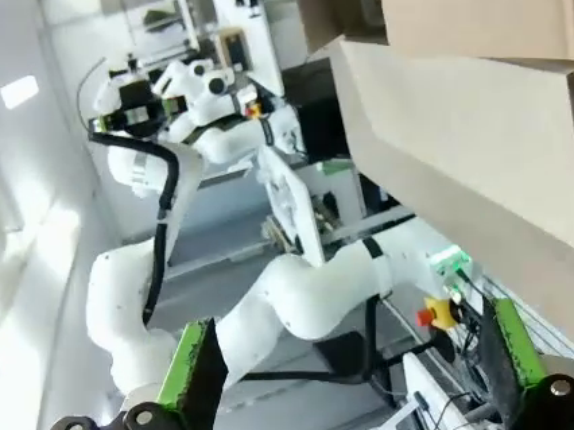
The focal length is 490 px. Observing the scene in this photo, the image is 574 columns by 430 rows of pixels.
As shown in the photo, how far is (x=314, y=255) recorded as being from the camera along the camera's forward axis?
7.314ft

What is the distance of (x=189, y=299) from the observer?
540.4cm

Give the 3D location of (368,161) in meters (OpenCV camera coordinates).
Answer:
(0.153, -0.102, 0.911)

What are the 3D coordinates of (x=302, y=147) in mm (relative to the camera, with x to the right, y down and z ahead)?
(60, -269, 1943)

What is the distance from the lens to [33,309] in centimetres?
281.0

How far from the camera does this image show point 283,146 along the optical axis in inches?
78.89

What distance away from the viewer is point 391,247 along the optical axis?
2.997 ft

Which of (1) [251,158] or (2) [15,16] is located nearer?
(1) [251,158]

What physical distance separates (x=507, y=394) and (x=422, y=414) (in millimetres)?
1192

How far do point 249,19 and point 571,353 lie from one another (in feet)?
5.35

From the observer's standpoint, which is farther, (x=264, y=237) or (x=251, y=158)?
(x=264, y=237)

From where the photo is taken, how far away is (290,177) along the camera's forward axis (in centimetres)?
212.2

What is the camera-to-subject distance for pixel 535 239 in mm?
470

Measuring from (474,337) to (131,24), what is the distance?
17.180 ft

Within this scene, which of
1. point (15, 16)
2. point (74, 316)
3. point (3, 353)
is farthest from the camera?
point (15, 16)

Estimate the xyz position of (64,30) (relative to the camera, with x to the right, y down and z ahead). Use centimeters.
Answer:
(-255.5, -205.2, 488.5)

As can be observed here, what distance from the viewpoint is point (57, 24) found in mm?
4848

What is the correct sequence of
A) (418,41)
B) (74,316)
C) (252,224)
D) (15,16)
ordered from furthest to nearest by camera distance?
1. (252,224)
2. (15,16)
3. (74,316)
4. (418,41)

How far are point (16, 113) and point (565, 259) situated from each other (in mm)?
4114

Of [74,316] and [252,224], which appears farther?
[252,224]

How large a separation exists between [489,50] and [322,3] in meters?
0.27

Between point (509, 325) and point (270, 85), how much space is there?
1.88m

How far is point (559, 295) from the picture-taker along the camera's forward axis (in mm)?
456
